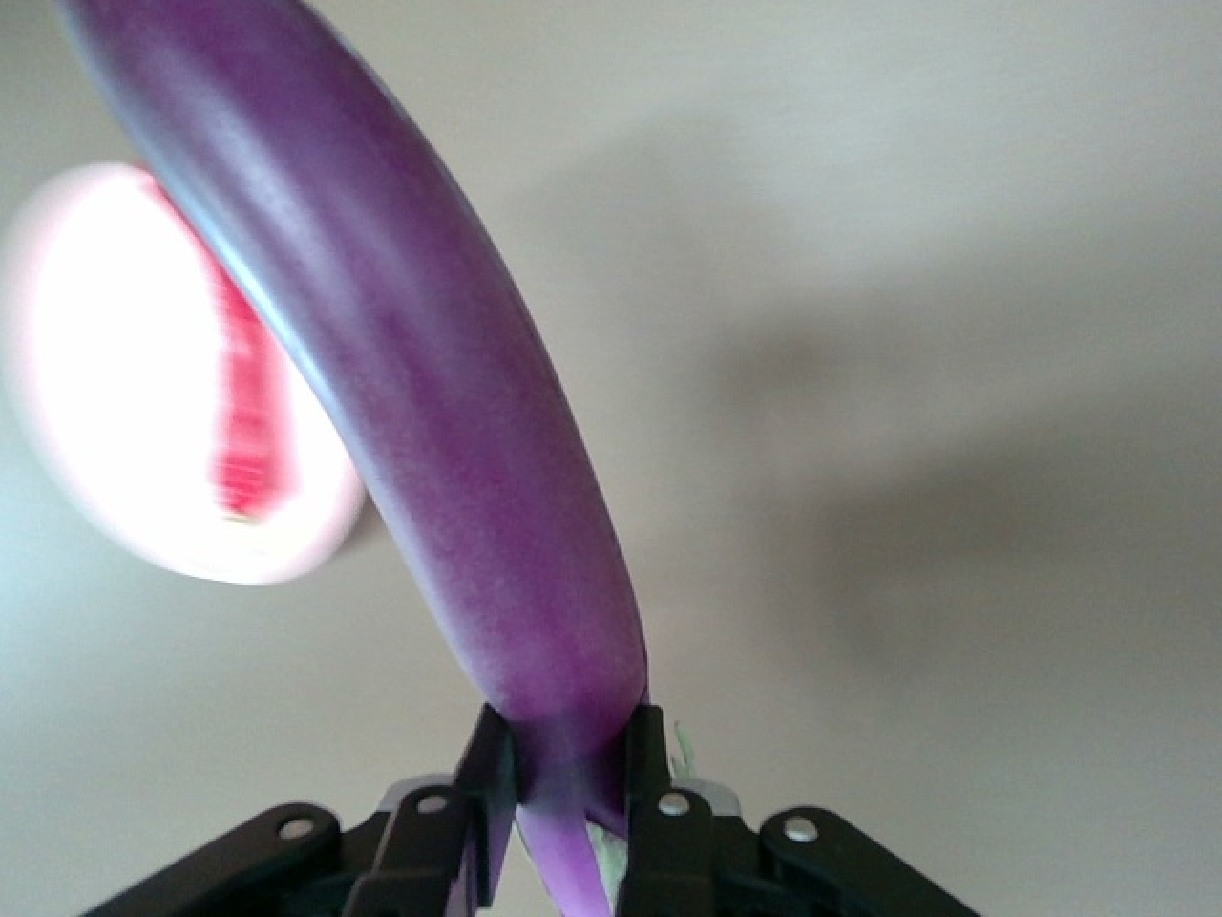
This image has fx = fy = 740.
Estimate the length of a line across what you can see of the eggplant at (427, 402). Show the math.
Actual size ~ 3.5 cm
Opposite edges: (348, 447), (539, 339)
Apparent size = sqrt((539 - 348)**2 + (447 - 339)**2) = 219 px
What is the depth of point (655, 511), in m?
0.316
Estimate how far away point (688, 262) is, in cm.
28.0
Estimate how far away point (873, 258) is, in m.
0.259
